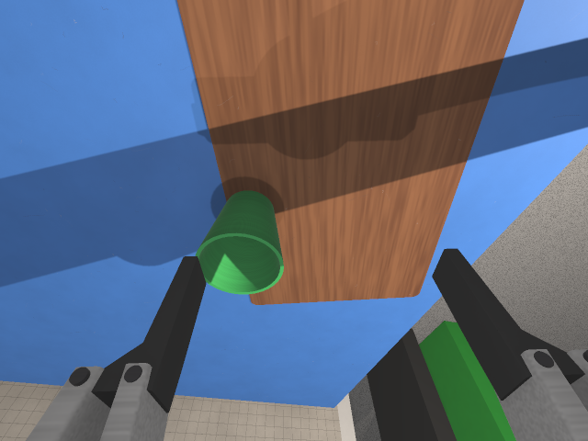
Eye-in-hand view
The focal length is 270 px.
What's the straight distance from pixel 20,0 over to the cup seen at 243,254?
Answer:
Roughly 23.9 centimeters
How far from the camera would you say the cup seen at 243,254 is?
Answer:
Roughly 27.3 centimeters
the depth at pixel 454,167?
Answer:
Roughly 26.1 centimeters
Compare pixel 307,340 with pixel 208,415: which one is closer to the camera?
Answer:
Pixel 307,340
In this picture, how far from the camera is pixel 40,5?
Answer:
Roughly 18.2 centimeters
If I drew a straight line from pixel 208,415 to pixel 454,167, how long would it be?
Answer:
Roughly 63.4 centimeters
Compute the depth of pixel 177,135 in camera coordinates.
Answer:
Roughly 23.7 centimeters
